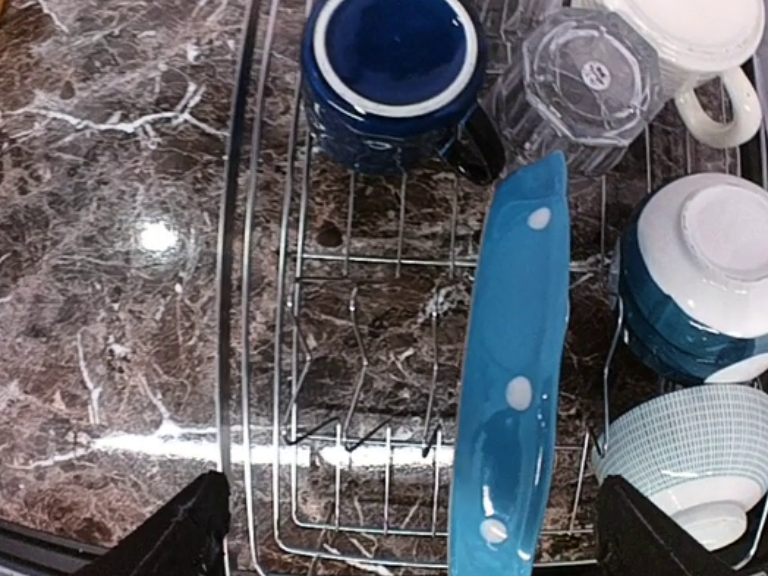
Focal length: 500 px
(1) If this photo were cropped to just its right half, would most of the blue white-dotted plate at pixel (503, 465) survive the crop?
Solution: Yes
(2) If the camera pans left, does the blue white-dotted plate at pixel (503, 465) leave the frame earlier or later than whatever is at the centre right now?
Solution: Earlier
